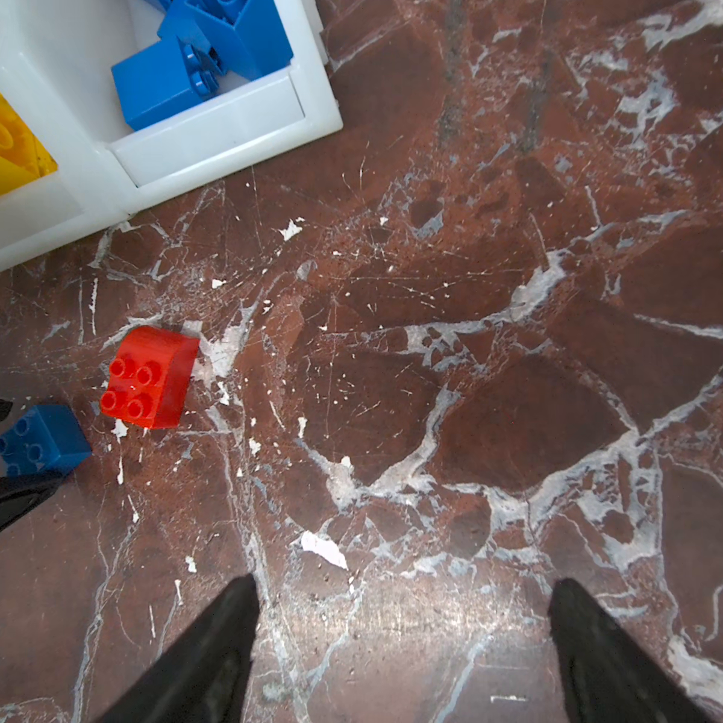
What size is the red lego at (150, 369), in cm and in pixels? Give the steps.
Actual span ~ 4.8 cm
Edges: (136, 424), (161, 329)
Span in pixels = sqrt((161 - 136)**2 + (424 - 329)**2) = 98 px
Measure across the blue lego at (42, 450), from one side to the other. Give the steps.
Actual span ~ 3.4 cm
Edges: (24, 413), (53, 471)
Span in pixels = sqrt((53 - 24)**2 + (471 - 413)**2) = 65 px
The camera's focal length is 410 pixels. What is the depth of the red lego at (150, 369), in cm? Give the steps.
Depth = focal length * actual span / span in pixels = 410 * 4.8 / 98 = 20.1 cm
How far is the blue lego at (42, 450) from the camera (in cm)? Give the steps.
Depth = focal length * actual span / span in pixels = 410 * 3.4 / 65 = 21.4 cm
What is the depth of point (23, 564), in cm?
23.3
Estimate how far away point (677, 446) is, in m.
0.183
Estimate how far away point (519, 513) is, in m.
0.192
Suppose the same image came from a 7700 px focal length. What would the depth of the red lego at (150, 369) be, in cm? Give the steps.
Depth = focal length * actual span / span in pixels = 7700 * 4.8 / 98 = 377.1 cm
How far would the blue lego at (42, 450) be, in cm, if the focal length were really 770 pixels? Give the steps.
Depth = focal length * actual span / span in pixels = 770 * 3.4 / 65 = 40.3 cm
